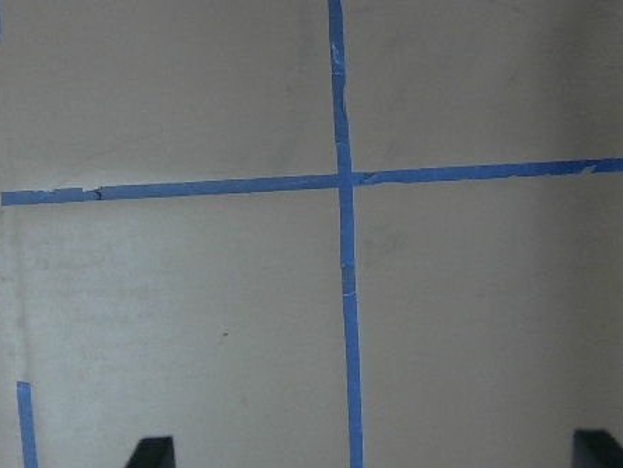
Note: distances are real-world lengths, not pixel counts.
The point at (x=21, y=147) and the point at (x=496, y=145) are 344 mm apart.
Judging by eye, the point at (x=416, y=146) is 471 mm from the camera.
The camera sees the point at (x=44, y=282) at a depth of 484 mm.
The camera depth at the point at (x=66, y=383) is 494 mm.
From the lens, the point at (x=137, y=293) is about 485 mm away.
The point at (x=496, y=145) lies at roughly 471 mm from the camera.
Judging by eye, the point at (x=21, y=147) is 472 mm from the camera.
The camera depth at the point at (x=0, y=308) is 487 mm.
